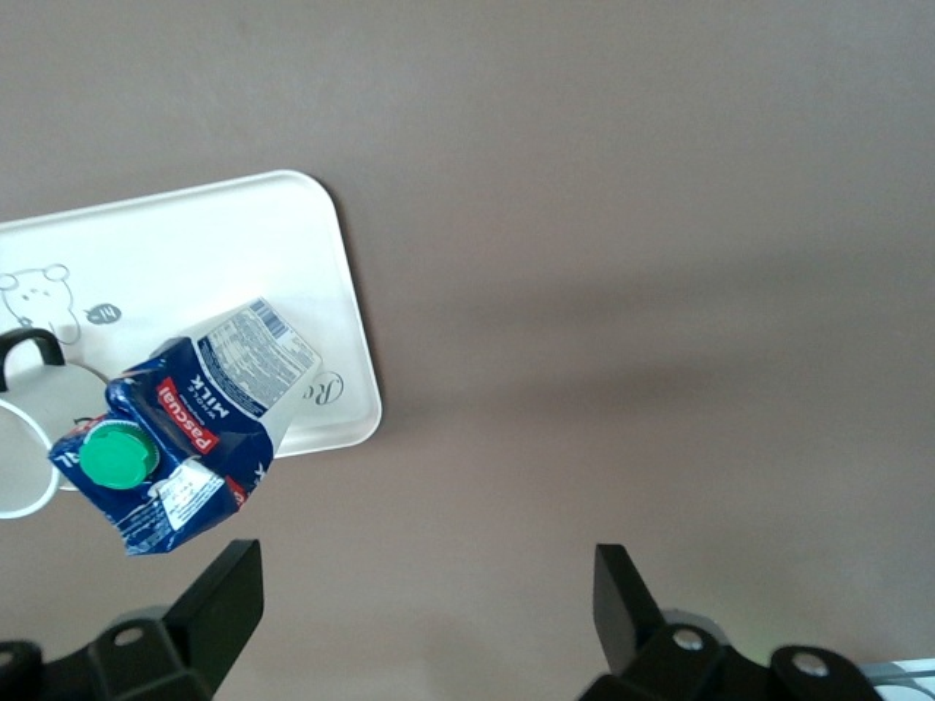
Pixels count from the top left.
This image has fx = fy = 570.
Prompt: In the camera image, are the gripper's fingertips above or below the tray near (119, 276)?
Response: below

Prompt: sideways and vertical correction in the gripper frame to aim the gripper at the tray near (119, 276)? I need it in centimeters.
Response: left: 25.9 centimeters, then up: 8.7 centimeters

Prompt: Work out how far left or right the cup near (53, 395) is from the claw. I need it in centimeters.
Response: left: 29.1 centimeters

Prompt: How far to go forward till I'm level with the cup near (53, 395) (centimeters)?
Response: approx. 24.8 centimeters

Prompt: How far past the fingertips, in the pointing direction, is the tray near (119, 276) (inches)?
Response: approx. 11.2 inches

